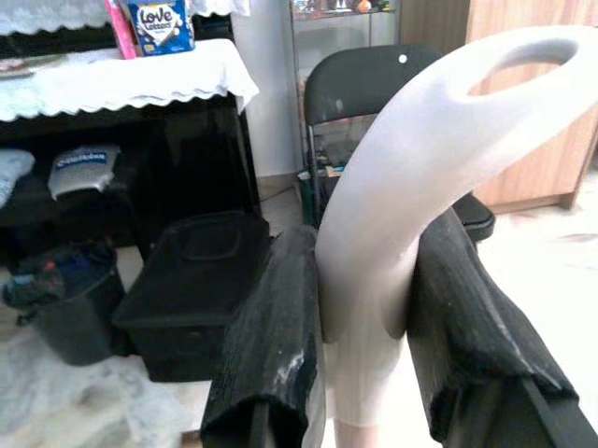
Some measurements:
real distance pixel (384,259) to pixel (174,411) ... 111.3 cm
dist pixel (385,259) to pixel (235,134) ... 123.0 cm
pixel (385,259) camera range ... 6.7 cm
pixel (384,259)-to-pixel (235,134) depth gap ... 117.7 cm
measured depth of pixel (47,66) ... 106.6 cm
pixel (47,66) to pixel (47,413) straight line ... 95.4 cm
